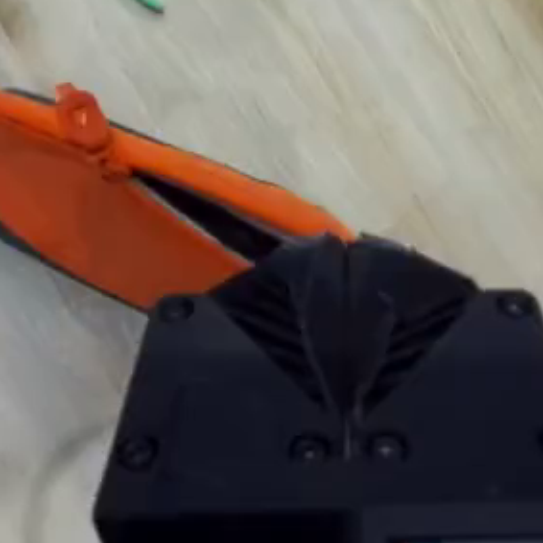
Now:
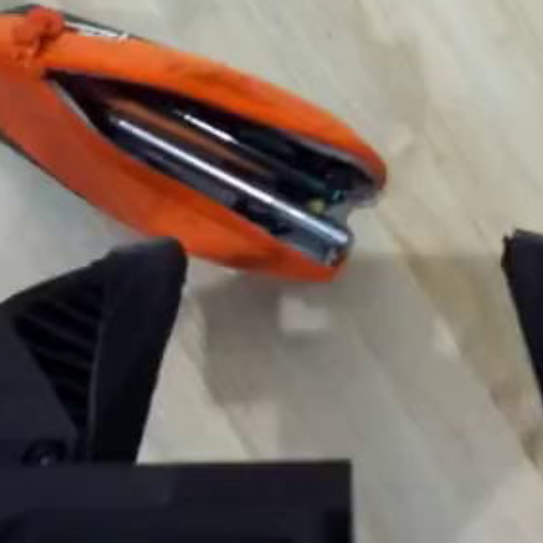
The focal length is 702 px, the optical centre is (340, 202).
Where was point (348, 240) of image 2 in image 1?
hidden
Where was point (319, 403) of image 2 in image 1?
hidden
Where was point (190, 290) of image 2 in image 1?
hidden
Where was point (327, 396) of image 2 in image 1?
hidden
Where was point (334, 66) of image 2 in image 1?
[316, 155]
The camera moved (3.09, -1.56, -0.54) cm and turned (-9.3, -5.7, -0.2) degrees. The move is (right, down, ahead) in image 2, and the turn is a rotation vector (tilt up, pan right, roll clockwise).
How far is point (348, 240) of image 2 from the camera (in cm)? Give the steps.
Match in image 1: hidden, so can't triangulate
Depth by eye ≈ 36.6 cm
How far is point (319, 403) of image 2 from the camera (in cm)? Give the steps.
Match in image 1: hidden, so can't triangulate
Depth by eye ≈ 40.6 cm
